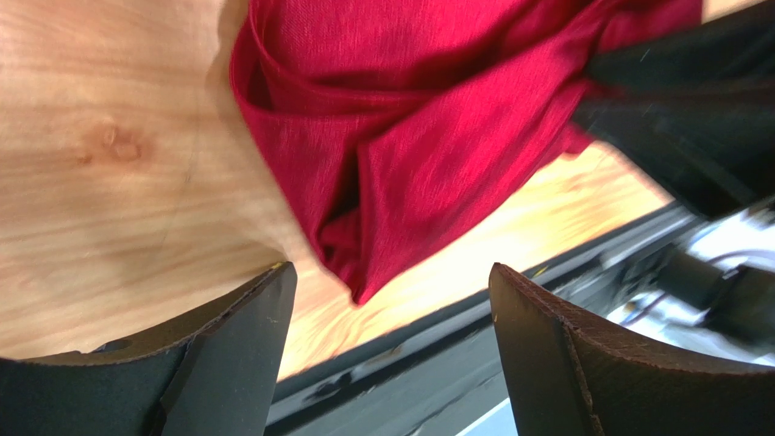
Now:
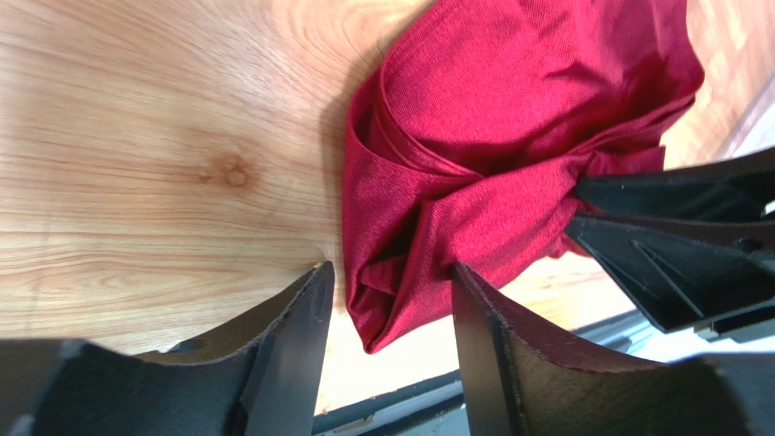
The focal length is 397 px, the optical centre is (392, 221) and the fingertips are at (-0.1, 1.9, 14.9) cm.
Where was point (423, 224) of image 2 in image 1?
[364, 169]
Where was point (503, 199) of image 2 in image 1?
[472, 112]
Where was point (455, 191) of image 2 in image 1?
[398, 121]
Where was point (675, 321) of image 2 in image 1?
[722, 207]
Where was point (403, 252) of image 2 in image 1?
[357, 204]
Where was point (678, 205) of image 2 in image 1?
[725, 61]
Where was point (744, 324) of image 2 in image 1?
out of view
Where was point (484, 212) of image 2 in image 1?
[446, 134]
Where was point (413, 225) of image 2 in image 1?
[356, 173]
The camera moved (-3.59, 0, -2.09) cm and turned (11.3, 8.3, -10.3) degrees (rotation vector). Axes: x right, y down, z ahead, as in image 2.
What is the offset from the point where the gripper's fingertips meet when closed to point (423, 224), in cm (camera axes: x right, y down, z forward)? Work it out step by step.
Match in image 1: (364, 169)
Lens distortion: small
Without the rotation = (364, 169) rotated by (-11.3, -8.3, 10.3) degrees = (309, 238)
Disparity in x = 309 − 423 = -114 px
Pixels from centre = 309 − 392 = -83 px
Depth = (focal length × move right − pixels from centre × move ahead) ÷ disparity = (397 × (-3.59) − (-83) × (-2.09)) ÷ (-114) = (-1425.23 − 173.47) ÷ (-114) = -1598.7 ÷ (-114) = 14.0 cm
Right of the camera = (x − centre x) × depth ÷ focal length = (423 − 392) × 14.0 ÷ 397 = 1.1 cm
Down from the camera = (y − centre y) × depth ÷ focal length = (224 − 221) × 14.0 ÷ 397 = 0.1 cm
Offset = (right, down, depth) − fingertips = (1.1, 0.1, 14.0) − (-0.1, 1.9, 14.9) = (1.2, -1.8, -0.9) cm
If I closed now, would that point be between the fingertips? no
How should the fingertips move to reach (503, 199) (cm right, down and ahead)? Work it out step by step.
Match in image 1: (472, 112)
Lens distortion: small
Without the rotation = (472, 112) rotated by (-11.3, -8.3, 10.3) degrees = (422, 204)
Disparity in x = 422 − 503 = -81 px
Pixels from centre = 422 − 392 = 30 px
Depth = (focal length × move right − pixels from centre × move ahead) ÷ disparity = (397 × (-3.59) − 30 × (-2.09)) ÷ (-81) = (-1425.23 − (-62.7)) ÷ (-81) = -1362.53 ÷ (-81) = 16.8 cm
Right of the camera = (x − centre x) × depth ÷ focal length = (503 − 392) × 16.8 ÷ 397 = 4.7 cm
Down from the camera = (y − centre y) × depth ÷ focal length = (199 − 221) × 16.8 ÷ 397 = -0.9 cm
Offset = (right, down, depth) − fingertips = (4.7, -0.9, 16.8) − (-0.1, 1.9, 14.9) = (4.8, -2.8, 1.9) cm
If I closed now, would that point be between the fingertips? no
